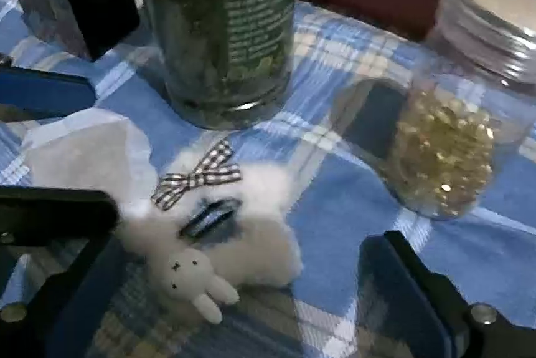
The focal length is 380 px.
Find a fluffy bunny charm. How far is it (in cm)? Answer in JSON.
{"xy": [194, 282], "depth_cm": 10.0}
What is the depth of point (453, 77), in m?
0.091
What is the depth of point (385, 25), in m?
0.189
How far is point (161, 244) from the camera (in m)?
0.114
